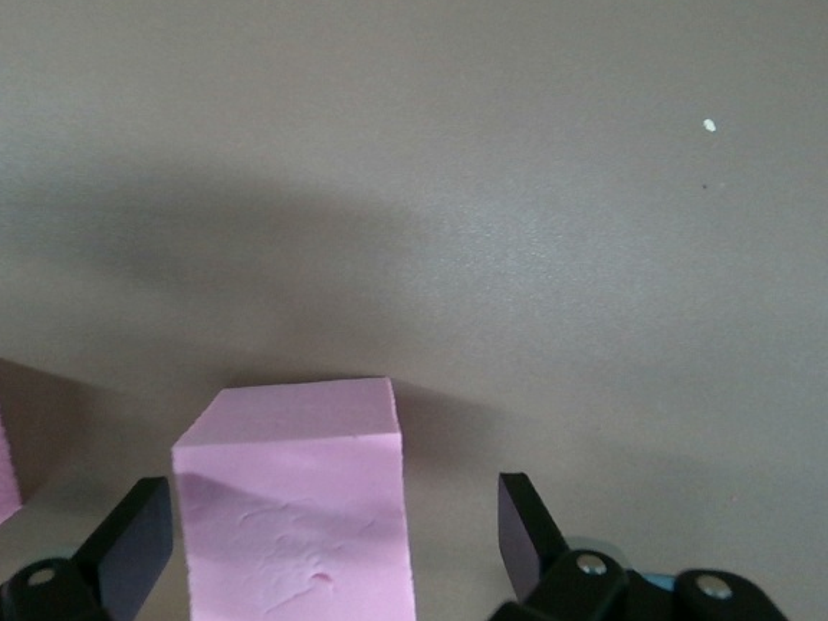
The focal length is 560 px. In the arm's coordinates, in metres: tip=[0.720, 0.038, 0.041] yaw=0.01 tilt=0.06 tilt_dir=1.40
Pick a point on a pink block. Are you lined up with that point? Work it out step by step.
Pink block: pixel (295, 512)
Where the gripper would land: (334, 485)
Offset right in the image ≈ -0.009 m
Offset up in the image ≈ 0.000 m
Image right, in the arm's axes = (cos(yaw), sin(yaw)) = (cos(0.01), sin(0.01)) = (1.000, 0.010)
Image up, in the arm's axes = (-sin(yaw), cos(yaw)) = (-0.010, 1.000)
Move = offset right × image right + offset up × image up = -0.009 × (1.000, 0.010) + 0.000 × (-0.010, 1.000) = (-0.009, 0.000) m
Goal = tip + move = (0.720, 0.038) + (-0.009, 0.000) = (0.711, 0.038) m
Distance to move = √((-0.009)² + 0.000²) = 0.009 m
Lined up (within 0.02 m)? 0.009 < 0.02, so yes
